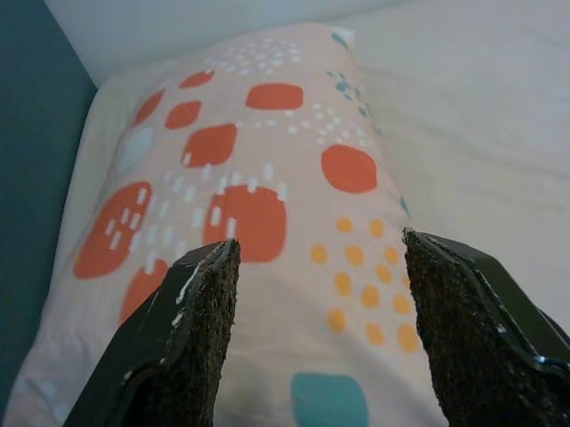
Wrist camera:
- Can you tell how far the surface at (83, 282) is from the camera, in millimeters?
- Around 286 millimeters.
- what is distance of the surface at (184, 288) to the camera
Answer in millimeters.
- 75 millimeters.
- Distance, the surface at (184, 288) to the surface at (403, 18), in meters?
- The distance is about 0.944 meters.
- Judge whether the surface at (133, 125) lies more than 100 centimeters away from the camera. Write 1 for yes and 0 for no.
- 0
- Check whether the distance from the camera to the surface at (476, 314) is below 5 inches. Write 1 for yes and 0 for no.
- 1
